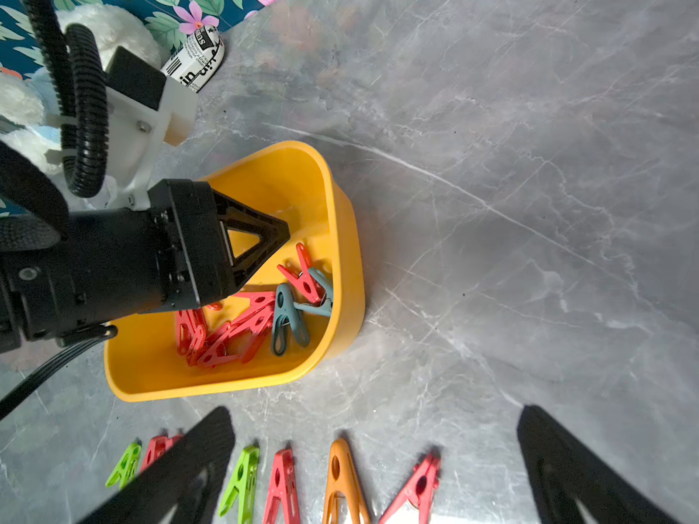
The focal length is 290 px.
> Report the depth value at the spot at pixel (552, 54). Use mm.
213 mm
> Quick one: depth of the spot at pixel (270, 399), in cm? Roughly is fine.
27 cm
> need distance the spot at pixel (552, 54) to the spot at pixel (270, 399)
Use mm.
349 mm
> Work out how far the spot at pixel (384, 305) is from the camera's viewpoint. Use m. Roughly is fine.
0.24 m
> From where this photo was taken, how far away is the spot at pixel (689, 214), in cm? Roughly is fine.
16 cm
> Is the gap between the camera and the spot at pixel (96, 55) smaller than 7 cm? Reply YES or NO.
NO
